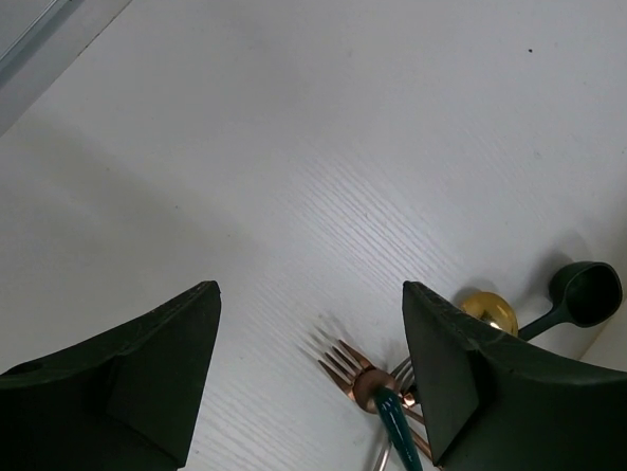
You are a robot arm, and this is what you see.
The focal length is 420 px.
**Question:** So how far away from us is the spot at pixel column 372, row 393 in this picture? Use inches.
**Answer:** 10.6 inches

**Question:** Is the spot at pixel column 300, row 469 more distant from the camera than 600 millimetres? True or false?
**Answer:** false

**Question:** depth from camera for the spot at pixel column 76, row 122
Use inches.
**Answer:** 8.8 inches

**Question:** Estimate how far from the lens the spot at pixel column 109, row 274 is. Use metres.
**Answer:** 0.235 metres

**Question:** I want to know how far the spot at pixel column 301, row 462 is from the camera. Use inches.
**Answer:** 10.8 inches

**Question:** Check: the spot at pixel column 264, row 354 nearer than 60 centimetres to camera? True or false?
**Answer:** true

